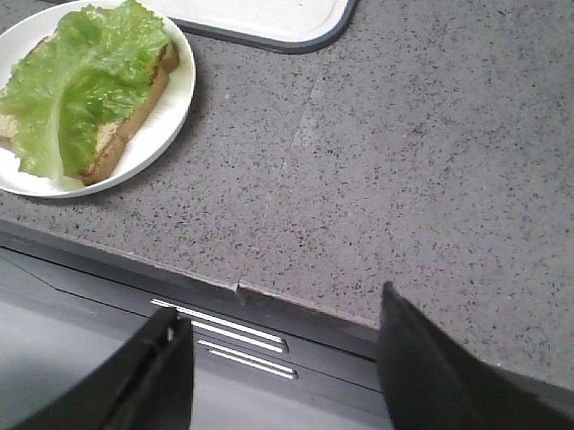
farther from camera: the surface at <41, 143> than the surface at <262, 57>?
no
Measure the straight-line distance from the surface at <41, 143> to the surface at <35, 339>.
92.1 cm
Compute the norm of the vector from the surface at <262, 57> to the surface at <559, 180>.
23.1 cm
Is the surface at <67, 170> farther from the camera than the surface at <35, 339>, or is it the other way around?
the surface at <35, 339>
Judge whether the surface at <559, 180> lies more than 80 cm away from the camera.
no
